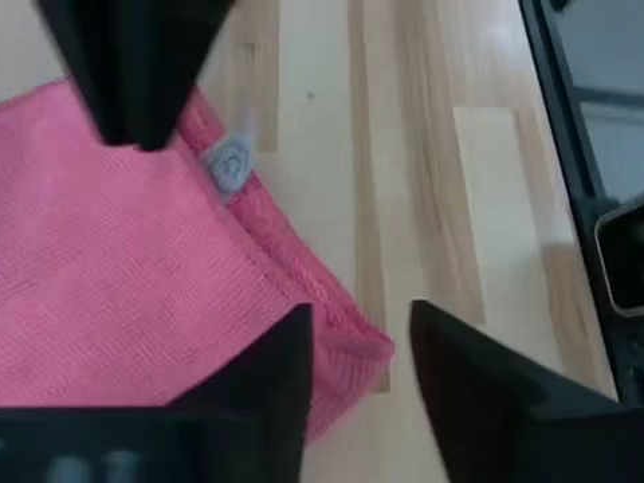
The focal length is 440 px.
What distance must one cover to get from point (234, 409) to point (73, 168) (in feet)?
0.472

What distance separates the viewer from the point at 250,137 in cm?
19.0

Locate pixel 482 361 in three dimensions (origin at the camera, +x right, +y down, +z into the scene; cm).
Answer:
(2.6, 2.0, 7.1)

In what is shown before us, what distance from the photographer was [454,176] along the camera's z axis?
0.202 metres

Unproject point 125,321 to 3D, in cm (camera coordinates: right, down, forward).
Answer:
(-6.3, 2.6, 13.8)

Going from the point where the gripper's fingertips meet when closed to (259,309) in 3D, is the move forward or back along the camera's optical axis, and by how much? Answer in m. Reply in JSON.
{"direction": "forward", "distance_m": 0.031}

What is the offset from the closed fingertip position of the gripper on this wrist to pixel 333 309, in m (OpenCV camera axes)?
(-0.005, 0.003, 0.041)

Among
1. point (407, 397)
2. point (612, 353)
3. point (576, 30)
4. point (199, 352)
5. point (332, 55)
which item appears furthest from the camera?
point (576, 30)

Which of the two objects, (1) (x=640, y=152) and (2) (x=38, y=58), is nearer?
(2) (x=38, y=58)

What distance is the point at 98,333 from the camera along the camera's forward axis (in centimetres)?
13.4

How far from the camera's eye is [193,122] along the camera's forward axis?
177 mm

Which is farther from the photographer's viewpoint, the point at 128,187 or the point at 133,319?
the point at 128,187

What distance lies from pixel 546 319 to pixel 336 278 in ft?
0.303

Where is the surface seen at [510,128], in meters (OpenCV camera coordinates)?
(0.096, -0.057, 0.220)

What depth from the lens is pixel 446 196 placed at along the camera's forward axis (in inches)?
7.78

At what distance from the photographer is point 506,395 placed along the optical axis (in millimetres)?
61

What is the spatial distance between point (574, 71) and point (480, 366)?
239 millimetres

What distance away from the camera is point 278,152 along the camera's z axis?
190mm

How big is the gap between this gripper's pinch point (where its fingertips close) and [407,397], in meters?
0.068

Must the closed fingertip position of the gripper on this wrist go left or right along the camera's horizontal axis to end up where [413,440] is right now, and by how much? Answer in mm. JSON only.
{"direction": "right", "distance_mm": 24}

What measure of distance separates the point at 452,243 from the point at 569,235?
60 millimetres

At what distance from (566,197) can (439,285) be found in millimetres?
85

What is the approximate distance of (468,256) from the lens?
18.8 centimetres

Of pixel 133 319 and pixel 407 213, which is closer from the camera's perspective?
pixel 133 319

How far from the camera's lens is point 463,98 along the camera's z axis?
0.222m

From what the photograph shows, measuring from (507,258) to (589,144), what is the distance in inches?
3.47

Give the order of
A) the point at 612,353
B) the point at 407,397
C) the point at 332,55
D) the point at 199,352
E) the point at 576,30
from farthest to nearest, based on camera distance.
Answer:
the point at 576,30
the point at 332,55
the point at 612,353
the point at 407,397
the point at 199,352
